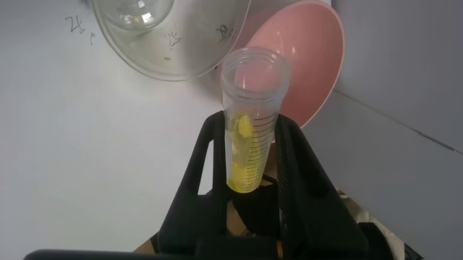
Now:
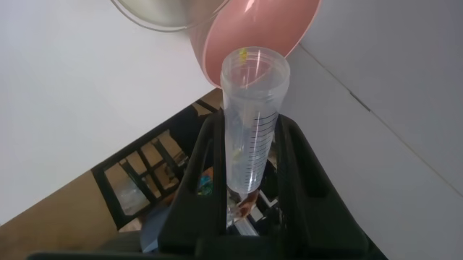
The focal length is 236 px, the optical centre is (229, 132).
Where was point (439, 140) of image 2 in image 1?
out of view
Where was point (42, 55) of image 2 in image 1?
[98, 131]
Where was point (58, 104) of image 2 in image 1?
[112, 175]
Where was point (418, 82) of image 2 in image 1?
out of view
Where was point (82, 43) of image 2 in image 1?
[130, 118]
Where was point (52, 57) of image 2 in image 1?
[106, 132]
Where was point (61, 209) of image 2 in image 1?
out of view
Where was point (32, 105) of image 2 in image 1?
[91, 177]
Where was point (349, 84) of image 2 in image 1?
[413, 122]
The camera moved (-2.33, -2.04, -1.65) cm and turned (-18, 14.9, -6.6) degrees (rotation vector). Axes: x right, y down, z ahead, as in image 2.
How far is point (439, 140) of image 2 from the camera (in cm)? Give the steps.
In image 1: out of view, so can't triangulate
Depth by eye ≈ 30.2 cm
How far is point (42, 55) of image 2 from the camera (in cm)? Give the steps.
In image 1: (98, 131)
Lens distortion: small
Without the rotation = (98, 131) rotated by (18, -14.9, 6.6) degrees = (-7, 20)
Disparity in x = -7 - 42 = -49 px
Pixels from centre = -7 - 229 = -236 px
Depth = (focal length * move right - pixels from centre * move ahead) / disparity = (236 * (-2.33) - (-236) * (-1.65)) / (-49) = (-549.88 - 389.4) / (-49) = -939.28 / (-49) = 19.2 cm
